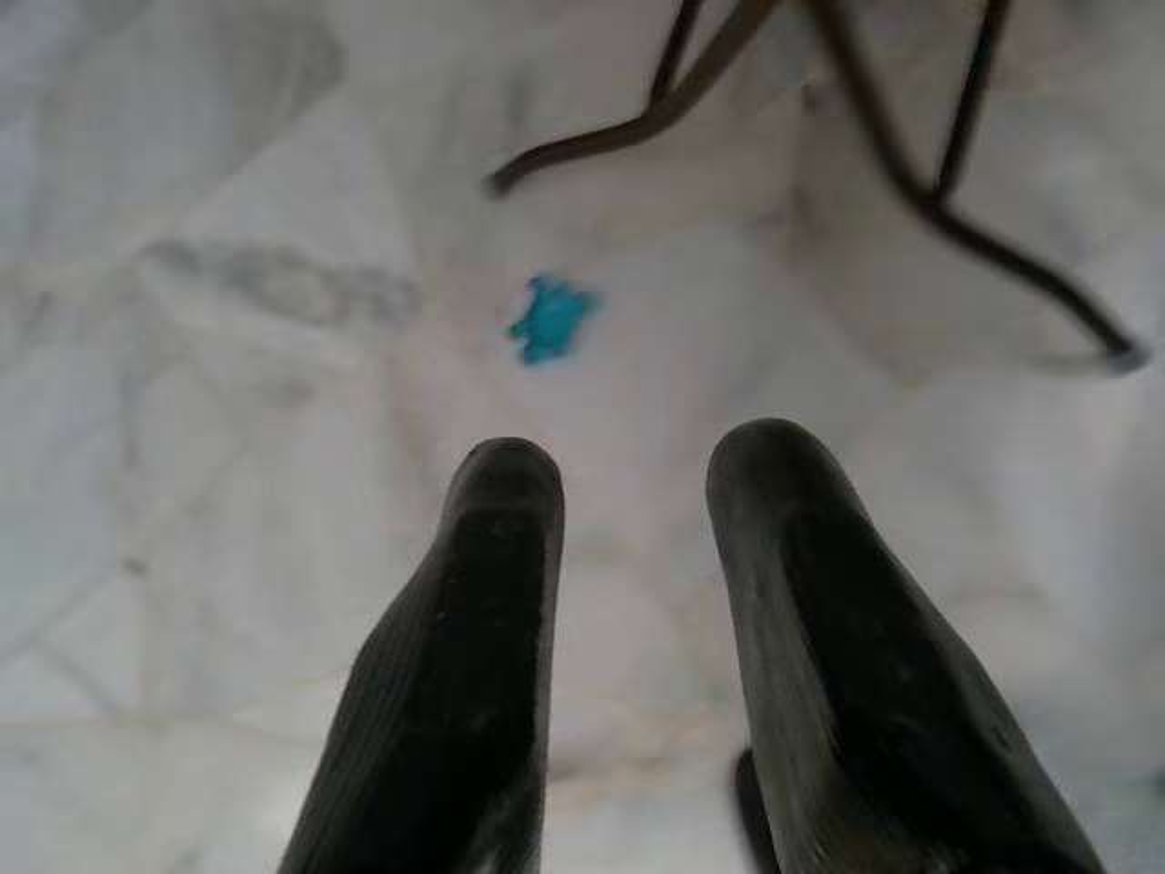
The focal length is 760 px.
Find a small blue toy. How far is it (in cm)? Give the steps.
Pixel: (559, 304)
Edges: (528, 362), (569, 281)
Apparent span = √((569 - 528)² + (362 - 281)²) = 91 px
Real span ≈ 9.8 cm
Depth = focal length · real span / apparent span = 760 · 9.8 / 91 = 81.8 cm
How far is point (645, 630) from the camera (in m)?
0.699
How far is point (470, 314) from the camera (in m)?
0.817
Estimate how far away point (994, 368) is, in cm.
72.3
